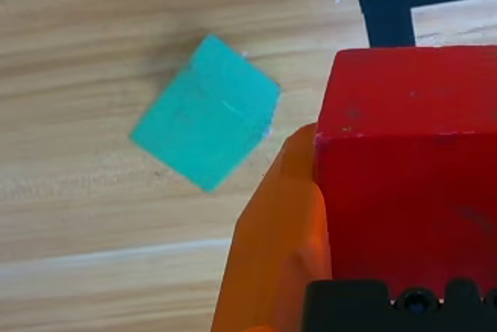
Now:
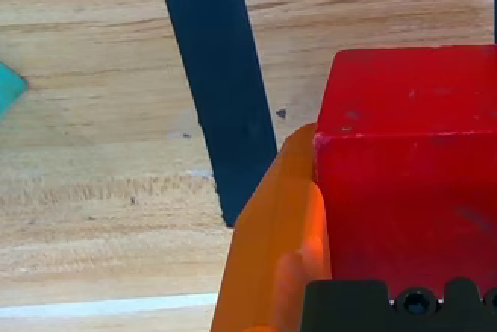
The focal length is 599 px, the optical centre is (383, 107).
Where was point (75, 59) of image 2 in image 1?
[310, 72]
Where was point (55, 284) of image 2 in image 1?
hidden
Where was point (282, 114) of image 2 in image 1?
hidden
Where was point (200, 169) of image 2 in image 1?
hidden
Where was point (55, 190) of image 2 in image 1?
hidden
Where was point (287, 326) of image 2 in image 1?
on the gripper
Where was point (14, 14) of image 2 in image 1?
[278, 47]
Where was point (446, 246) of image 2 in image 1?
moved
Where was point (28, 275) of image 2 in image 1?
hidden
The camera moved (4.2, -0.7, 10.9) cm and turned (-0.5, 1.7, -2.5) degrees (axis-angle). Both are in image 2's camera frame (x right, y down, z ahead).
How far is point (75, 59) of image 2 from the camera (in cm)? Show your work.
In image 1: (310, 72)
Lens distortion: small
Corrected for the turn = (310, 72) rotated by (0.5, -1.7, 2.5) degrees = (294, 63)
Disparity in x = 294 - 75 = 219 px
Pixels from centre = 294 - 383 = -89 px
Depth = (focal length × move right - pixels from centre × move ahead) / disparity = (599 × 4.2 - (-89) × 10.9) / 219 = (2515.8 - (-970.1)) / 219 = 3485.9 / 219 = 15.9 cm
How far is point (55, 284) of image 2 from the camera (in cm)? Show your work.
In image 1: hidden, so can't triangulate
Depth by eye ≈ 19.4 cm
